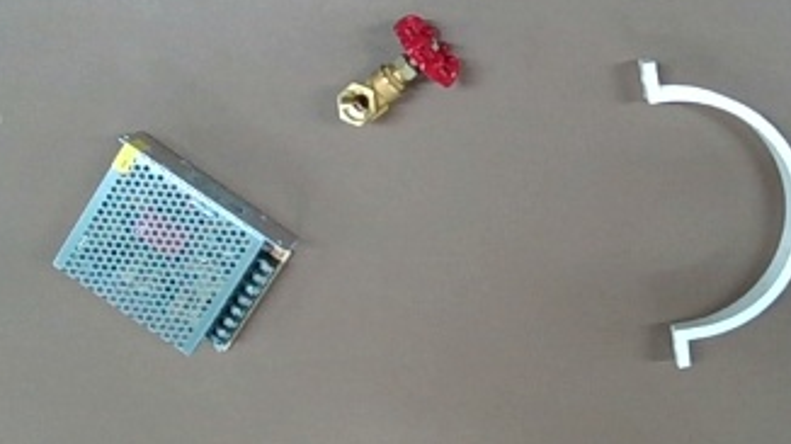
To fit around the perforated metal power supply box near [166, 241], the fingers should spread 13 cm.
The distance from the white curved bracket near [758, 297] to the red-handled brass valve near [423, 54] is 26 cm.
